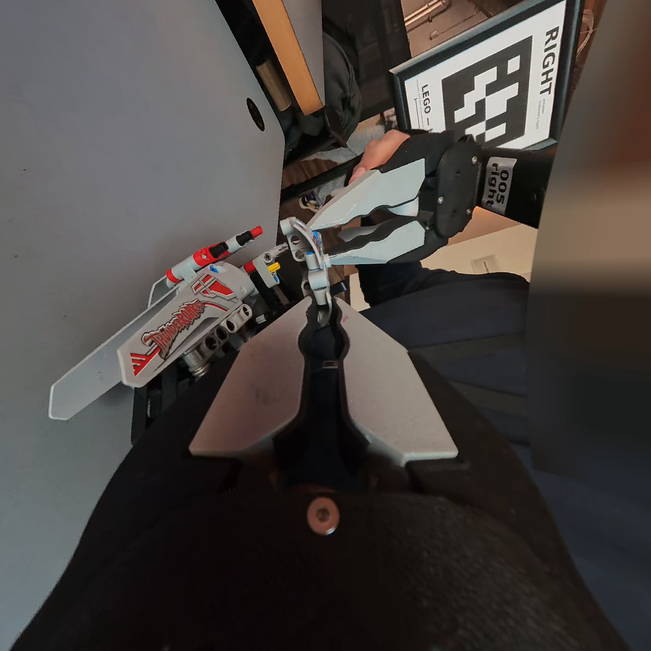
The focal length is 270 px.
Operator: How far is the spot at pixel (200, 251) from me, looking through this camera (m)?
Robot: 0.135 meters
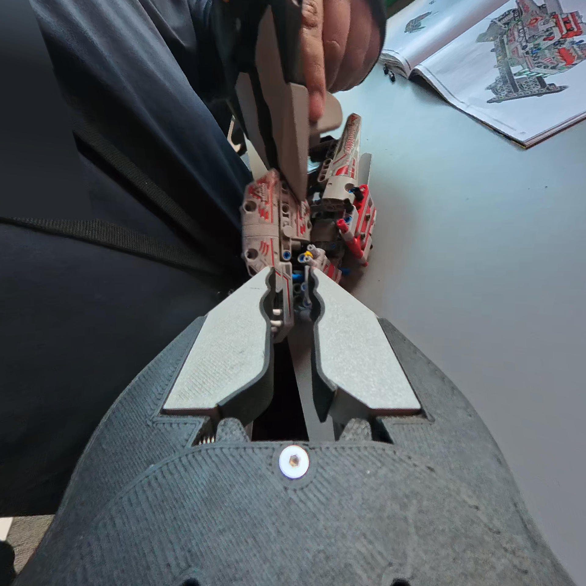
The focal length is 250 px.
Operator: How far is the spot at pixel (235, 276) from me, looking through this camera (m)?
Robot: 0.248 meters
